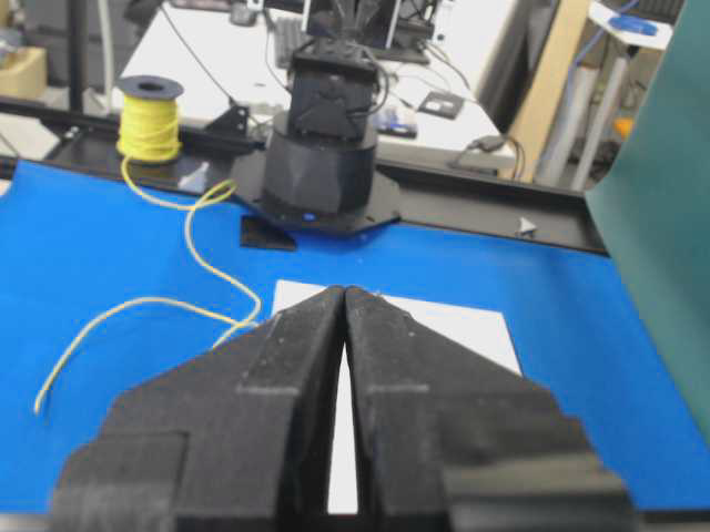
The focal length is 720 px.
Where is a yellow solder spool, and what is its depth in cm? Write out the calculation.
Location: (150, 116)
Edge pixels: (148, 164), (150, 75)
Apparent size = sqrt((150 - 148)^2 + (164 - 75)^2) = 89 px
Actual size ≈ 10.4 cm
Depth = focal length * actual size / apparent size = 720 * 10.4 / 89 = 84.1 cm
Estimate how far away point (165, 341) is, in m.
0.555
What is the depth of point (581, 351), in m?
0.630
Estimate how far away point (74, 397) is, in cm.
49.4
